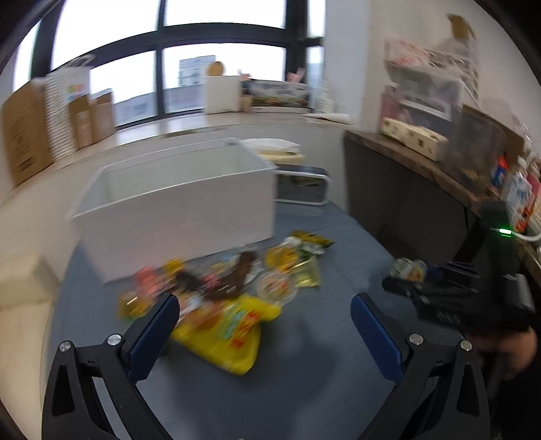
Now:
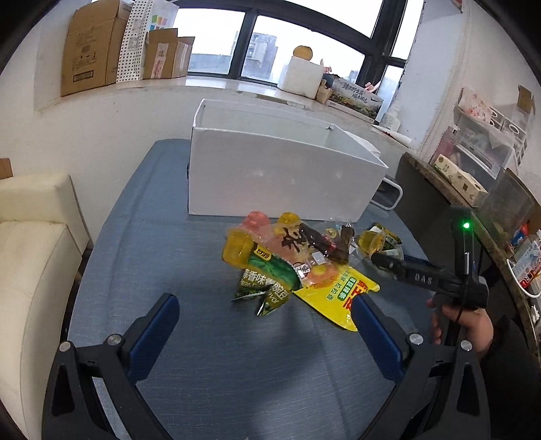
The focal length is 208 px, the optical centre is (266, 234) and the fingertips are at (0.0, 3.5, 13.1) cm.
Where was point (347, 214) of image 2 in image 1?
[250, 235]
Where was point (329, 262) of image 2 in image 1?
[209, 302]
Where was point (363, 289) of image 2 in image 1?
[254, 320]
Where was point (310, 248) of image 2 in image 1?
[185, 294]
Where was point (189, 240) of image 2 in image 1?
[103, 307]
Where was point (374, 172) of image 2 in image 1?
[262, 180]
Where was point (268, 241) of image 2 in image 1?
[149, 296]
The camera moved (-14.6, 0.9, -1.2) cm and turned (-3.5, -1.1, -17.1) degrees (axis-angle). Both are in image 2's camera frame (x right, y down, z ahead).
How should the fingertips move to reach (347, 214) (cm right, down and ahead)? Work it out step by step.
Same point in image 1: (250, 235)
Lens distortion: small
Without the rotation = (250, 235) rotated by (3.5, 1.1, 17.1) degrees = (256, 218)
Parallax in x = 256 - 347 = -91 px
Pixels from centre = 256 - 266 = -10 px
Depth = (focal length * move right - pixels from centre * move ahead) / parallax = (208 * (-14.6) - (-10) * (-1.2)) / (-91) = (-3036.8 - 12) / (-91) = -3048.8 / (-91) = 33.5 cm
Right of the camera: about 13.8 cm
Down from the camera: about -3.4 cm
From the fingertips = (right, down, depth) - fingertips = (13.8, -3.4, 33.5) - (0.0, 3.5, 13.1) = (13.8, -6.9, 20.4) cm
Between the fingers? no
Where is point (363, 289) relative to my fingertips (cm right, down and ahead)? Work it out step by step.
Same point in image 1: (254, 320)
Lens distortion: too large to triangulate
Depth by eye: about 21.3 cm
Right of the camera: about 11.1 cm
Down from the camera: about 6.3 cm
From the fingertips = (right, down, depth) - fingertips = (11.1, 6.3, 21.3) - (0.0, 3.5, 13.1) = (11.1, 2.8, 8.2) cm
Between the fingers? no
